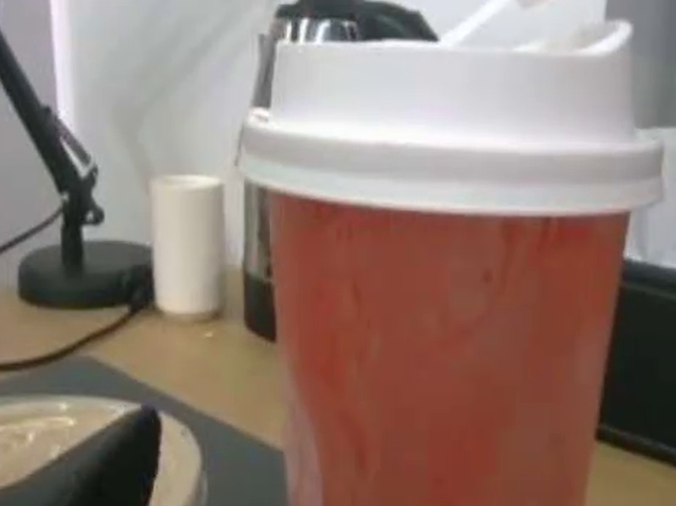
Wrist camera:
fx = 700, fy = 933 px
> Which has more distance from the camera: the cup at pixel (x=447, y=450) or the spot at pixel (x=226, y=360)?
the spot at pixel (x=226, y=360)
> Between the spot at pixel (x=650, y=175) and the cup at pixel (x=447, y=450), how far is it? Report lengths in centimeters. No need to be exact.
approx. 5 cm
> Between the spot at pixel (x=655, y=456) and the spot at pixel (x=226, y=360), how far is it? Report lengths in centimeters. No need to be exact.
approx. 36 cm
